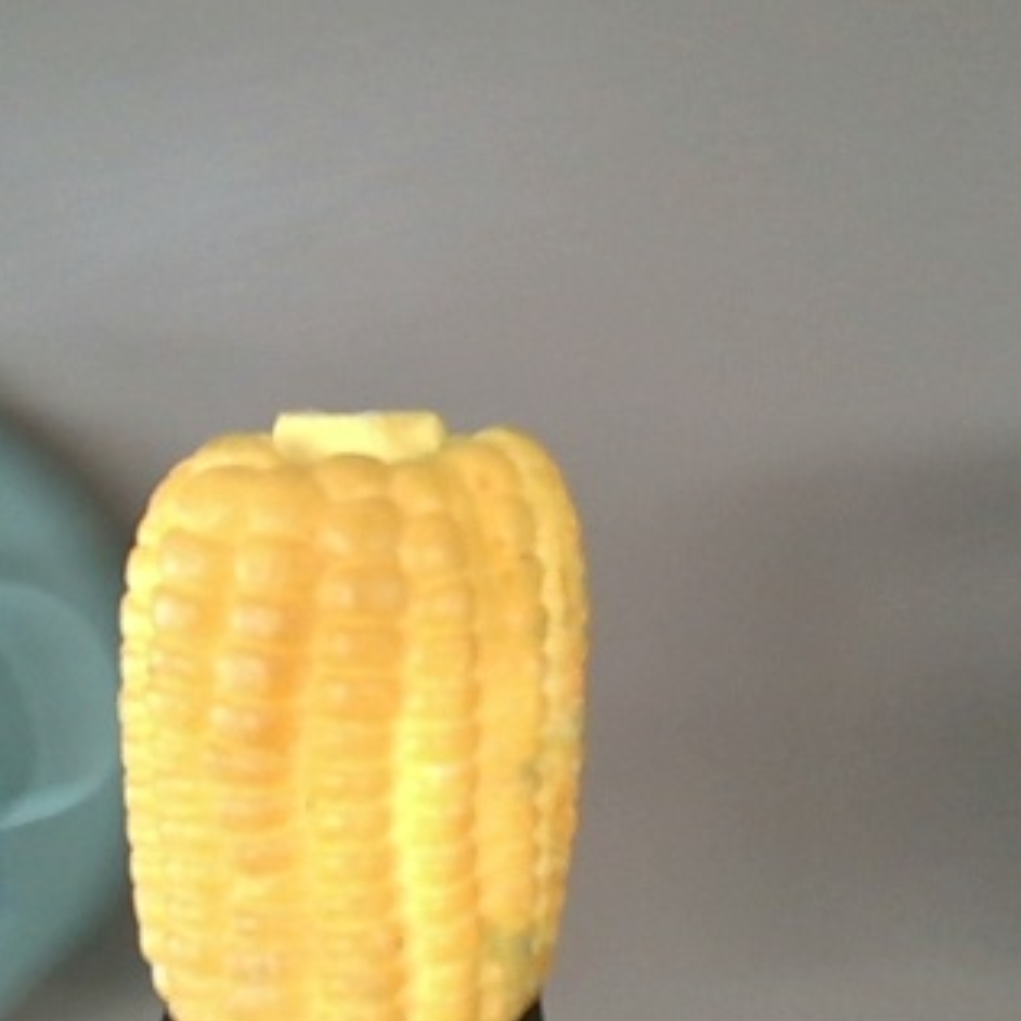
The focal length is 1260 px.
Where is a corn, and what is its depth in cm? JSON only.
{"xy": [352, 703], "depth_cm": 11.6}
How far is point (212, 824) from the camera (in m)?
0.118
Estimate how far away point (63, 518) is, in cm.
45.2
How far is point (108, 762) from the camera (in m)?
0.426
